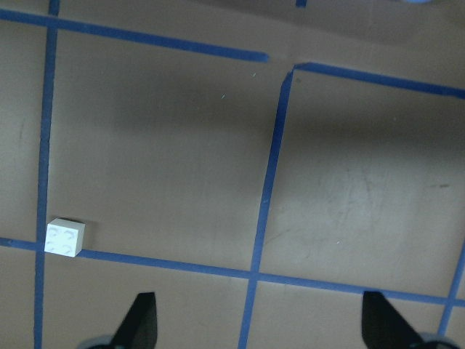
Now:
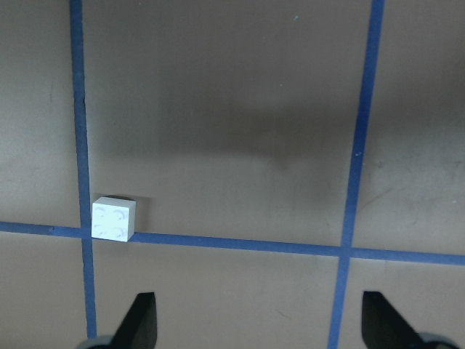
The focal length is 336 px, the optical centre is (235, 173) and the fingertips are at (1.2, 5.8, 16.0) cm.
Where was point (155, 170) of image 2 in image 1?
[103, 199]
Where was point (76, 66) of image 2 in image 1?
[45, 114]
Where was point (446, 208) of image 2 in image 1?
[331, 247]
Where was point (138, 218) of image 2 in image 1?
[86, 238]
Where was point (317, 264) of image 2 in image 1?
[230, 284]
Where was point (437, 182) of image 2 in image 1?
[325, 226]
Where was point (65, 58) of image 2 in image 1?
[36, 106]
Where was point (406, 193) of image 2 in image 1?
[302, 233]
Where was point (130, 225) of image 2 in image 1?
[78, 243]
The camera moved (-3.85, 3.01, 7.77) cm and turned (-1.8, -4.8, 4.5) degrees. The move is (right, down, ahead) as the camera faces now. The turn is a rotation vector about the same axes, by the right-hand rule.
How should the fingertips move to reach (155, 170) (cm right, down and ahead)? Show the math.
In image 1: (103, 199)
Lens distortion: small
With the camera's turn undone = (103, 199) rotated by (1.8, 4.8, -4.5) degrees = (137, 197)
Shift in y = 197 - 170 = 27 px
Pixels from centre = 197 - 173 = 24 px
Depth = (focal length · move down - pixels from centre · move ahead) / shift = (336 · 3.01 - 24 · 7.77) / 27 = (1011.36 - 186.48) / 27 = 824.88 / 27 = 30.6 cm
Right of the camera = (x - centre x) · depth / focal length = (155 - 235) · 30.6 / 336 = -7.3 cm
Down from the camera = (y - centre y) · depth / focal length = (170 - 173) · 30.6 / 336 = -0.3 cm
From the fingertips = (right, down, depth) - fingertips = (-7.3, -0.3, 30.6) - (1.2, 5.8, 16.0) = (-8.5, -6.1, 14.6) cm
Would closing now pinch that exact spot? no
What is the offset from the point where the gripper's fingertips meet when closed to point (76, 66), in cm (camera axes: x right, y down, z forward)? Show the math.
In image 1: (45, 114)
Lens distortion: small
With the camera's turn undone = (45, 114) rotated by (1.8, 4.8, -4.5) degrees = (75, 119)
Shift in y = 119 - 66 = 53 px
Pixels from centre = 119 - 173 = -54 px
Depth = (focal length · move down - pixels from centre · move ahead) / shift = (336 · 3.01 - (-54) · 7.77) / 53 = (1011.36 - (-419.58)) / 53 = 1430.94 / 53 = 27.0 cm
Right of the camera = (x - centre x) · depth / focal length = (76 - 235) · 27.0 / 336 = -12.8 cm
Down from the camera = (y - centre y) · depth / focal length = (66 - 173) · 27.0 / 336 = -8.6 cm
From the fingertips = (right, down, depth) - fingertips = (-12.8, -8.6, 27.0) - (1.2, 5.8, 16.0) = (-14.0, -14.4, 11.0) cm
Would closing now pinch that exact spot? no
